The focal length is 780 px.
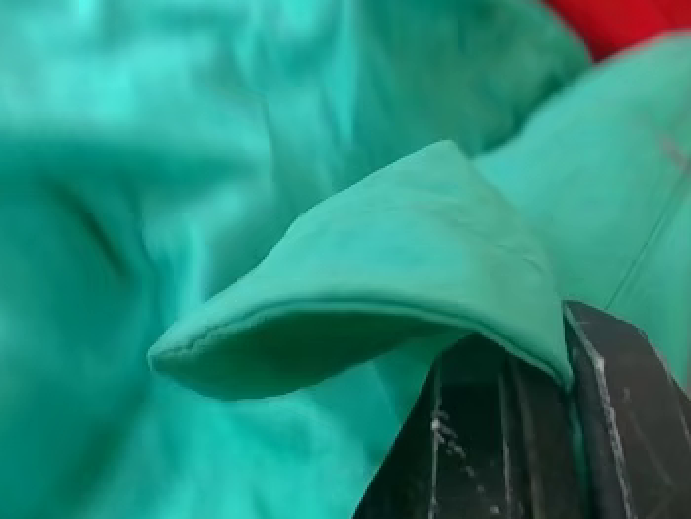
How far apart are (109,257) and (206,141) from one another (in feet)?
0.160

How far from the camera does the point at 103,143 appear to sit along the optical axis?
203 mm

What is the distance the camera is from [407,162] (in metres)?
0.115

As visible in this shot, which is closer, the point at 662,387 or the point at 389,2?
the point at 662,387

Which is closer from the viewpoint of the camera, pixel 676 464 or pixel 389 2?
pixel 676 464

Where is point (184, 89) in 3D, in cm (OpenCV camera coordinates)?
(-4.5, -4.8, 23.2)

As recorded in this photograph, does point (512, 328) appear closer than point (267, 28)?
Yes

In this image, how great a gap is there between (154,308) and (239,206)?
3.8cm

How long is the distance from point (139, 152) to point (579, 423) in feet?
0.532

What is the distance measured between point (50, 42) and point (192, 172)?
0.055 m

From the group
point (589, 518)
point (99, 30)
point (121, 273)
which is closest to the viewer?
point (589, 518)

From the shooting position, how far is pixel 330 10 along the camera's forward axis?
0.917ft

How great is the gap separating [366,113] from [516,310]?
0.187m

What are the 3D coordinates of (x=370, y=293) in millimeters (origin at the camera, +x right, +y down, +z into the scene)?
(2, 3, 72)

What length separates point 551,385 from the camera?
68 mm

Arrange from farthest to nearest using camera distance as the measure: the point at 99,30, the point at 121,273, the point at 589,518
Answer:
the point at 99,30 > the point at 121,273 > the point at 589,518

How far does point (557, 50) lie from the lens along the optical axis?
34.8 cm

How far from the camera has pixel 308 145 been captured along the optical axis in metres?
0.235

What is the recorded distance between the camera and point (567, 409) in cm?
6.7

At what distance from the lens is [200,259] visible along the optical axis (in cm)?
18.4

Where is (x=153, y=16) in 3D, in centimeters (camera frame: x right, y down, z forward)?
(-5.7, -7.3, 25.1)

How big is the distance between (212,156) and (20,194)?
0.047 m

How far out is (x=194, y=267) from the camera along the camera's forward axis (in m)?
0.183
